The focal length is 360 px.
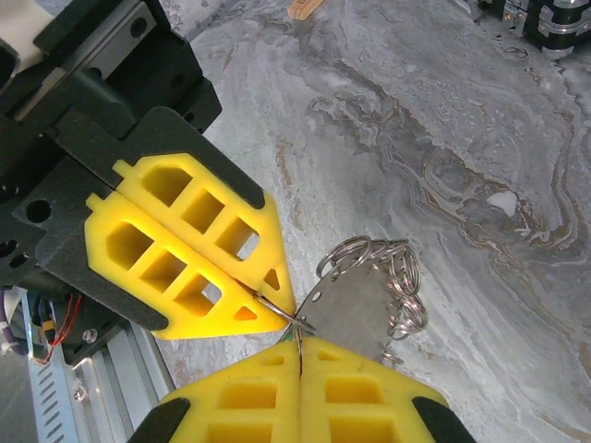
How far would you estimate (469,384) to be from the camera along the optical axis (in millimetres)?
224

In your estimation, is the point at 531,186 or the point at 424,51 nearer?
the point at 531,186

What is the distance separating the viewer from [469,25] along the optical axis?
1.206ft

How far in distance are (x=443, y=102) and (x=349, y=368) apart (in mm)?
322

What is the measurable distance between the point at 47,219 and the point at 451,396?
0.236 m

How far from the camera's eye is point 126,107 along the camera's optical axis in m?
0.095

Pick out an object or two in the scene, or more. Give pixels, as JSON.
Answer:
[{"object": "keyring", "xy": [355, 309]}]

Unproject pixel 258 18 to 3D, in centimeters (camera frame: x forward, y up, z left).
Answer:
(53.1, 30.1, 5.7)

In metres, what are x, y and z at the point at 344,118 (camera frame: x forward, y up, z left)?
(0.371, 0.106, -0.049)

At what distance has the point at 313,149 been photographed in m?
0.367

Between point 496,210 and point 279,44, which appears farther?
point 279,44

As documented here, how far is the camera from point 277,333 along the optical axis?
0.287m

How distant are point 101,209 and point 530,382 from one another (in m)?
0.246

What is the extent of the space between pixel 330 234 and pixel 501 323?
5.60 inches

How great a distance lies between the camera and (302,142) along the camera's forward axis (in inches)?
14.83

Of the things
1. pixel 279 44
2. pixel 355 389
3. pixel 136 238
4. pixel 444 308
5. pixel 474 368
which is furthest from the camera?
pixel 279 44

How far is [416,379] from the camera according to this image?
9.28 inches

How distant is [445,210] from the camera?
0.284m
